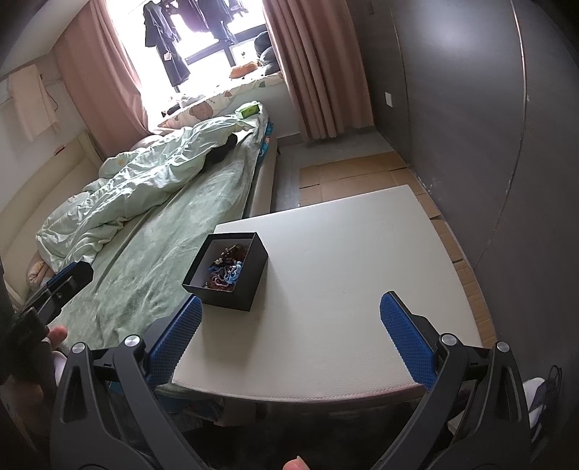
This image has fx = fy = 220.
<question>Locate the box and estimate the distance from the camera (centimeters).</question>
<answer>(227, 276), 35.0 cm</answer>
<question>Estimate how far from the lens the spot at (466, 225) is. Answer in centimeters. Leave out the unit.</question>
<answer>66.8</answer>
